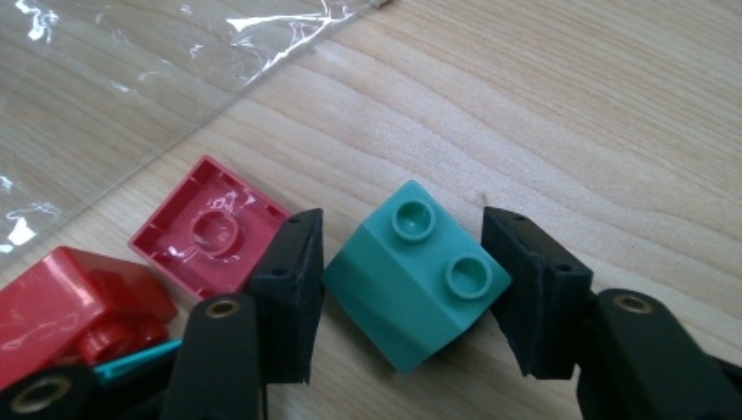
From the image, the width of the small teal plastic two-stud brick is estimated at 0.028 m.
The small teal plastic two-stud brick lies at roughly 0.075 m from the camera.
